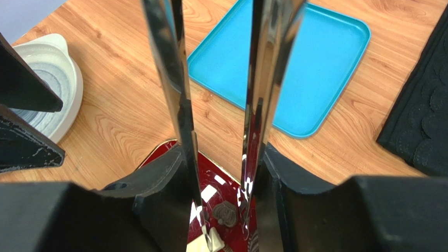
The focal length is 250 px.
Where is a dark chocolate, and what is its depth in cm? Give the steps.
Location: (226, 212)
Endpoints: (212, 214), (236, 214)
Size in pixels = 236 - 212 = 24 px
Real size ≈ 2.4 cm
Depth = focal length · real size / size in pixels = 250 · 2.4 / 24 = 25.0 cm
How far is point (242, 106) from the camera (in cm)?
30.2
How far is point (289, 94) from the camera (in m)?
0.304
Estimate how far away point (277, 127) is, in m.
0.287
